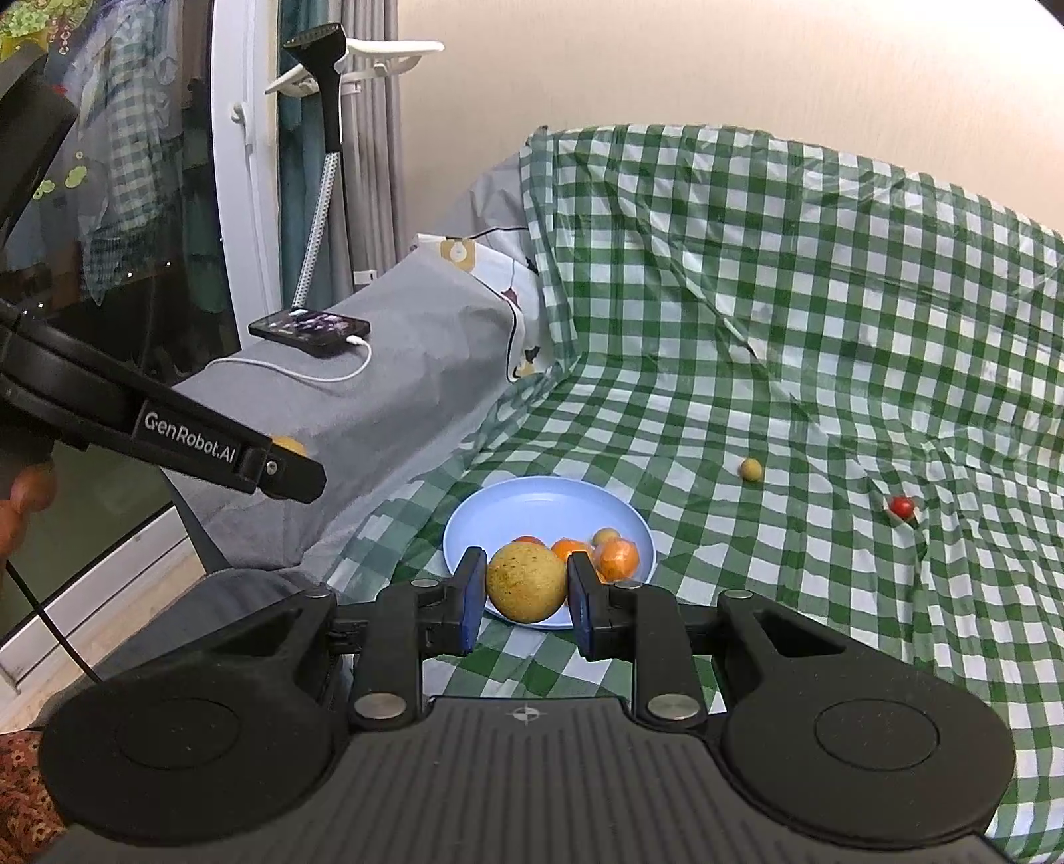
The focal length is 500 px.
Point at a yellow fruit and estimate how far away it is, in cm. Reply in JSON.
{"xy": [526, 574], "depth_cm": 13.1}
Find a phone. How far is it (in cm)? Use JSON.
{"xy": [319, 334], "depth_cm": 49.3}
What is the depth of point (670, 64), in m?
0.69
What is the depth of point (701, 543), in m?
0.49
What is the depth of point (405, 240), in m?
1.16
